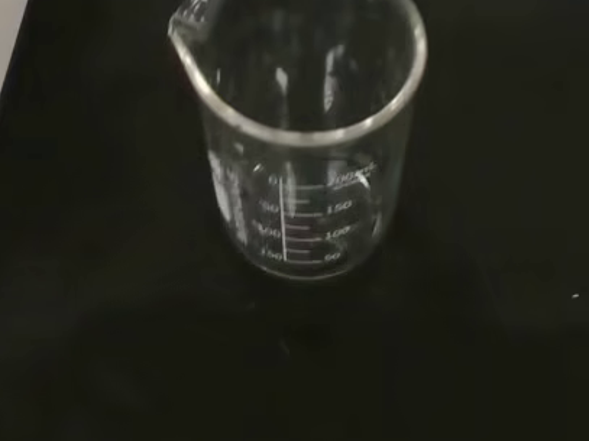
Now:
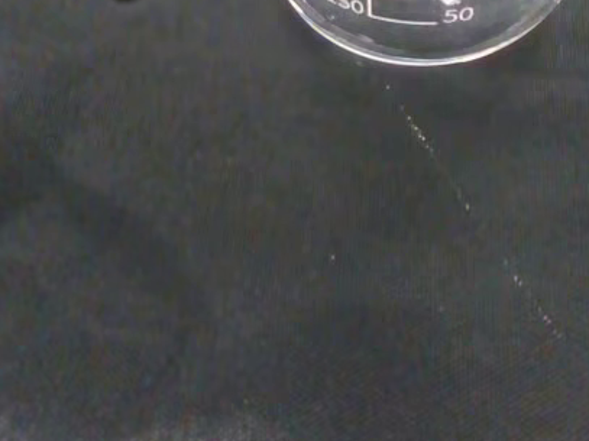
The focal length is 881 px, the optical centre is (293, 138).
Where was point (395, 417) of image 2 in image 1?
out of view
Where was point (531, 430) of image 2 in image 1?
out of view
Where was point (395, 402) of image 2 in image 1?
out of view
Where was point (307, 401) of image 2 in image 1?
out of view
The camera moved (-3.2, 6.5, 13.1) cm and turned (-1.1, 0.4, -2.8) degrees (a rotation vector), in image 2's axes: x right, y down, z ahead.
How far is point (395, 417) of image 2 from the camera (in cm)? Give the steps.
Match in image 1: out of view, so can't triangulate
Depth ≈ 14.0 cm
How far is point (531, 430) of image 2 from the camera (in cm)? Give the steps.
Match in image 1: out of view, so can't triangulate
Depth ≈ 13.9 cm
